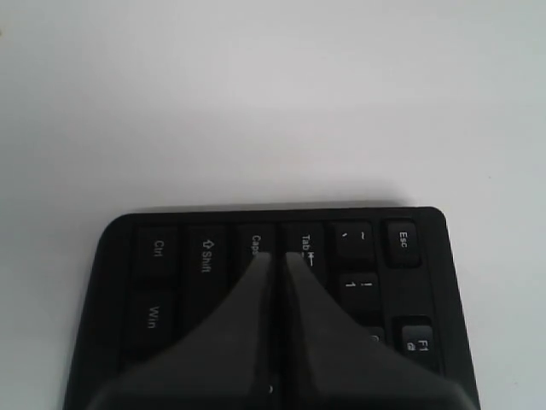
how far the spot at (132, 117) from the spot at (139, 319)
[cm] about 9.7 centimetres
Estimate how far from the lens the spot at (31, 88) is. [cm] about 20.5 centimetres
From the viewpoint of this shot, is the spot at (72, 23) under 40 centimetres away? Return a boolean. true
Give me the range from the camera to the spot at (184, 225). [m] about 0.167 metres
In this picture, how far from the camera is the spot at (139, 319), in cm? about 15.1 centimetres
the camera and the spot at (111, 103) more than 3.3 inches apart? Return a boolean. true
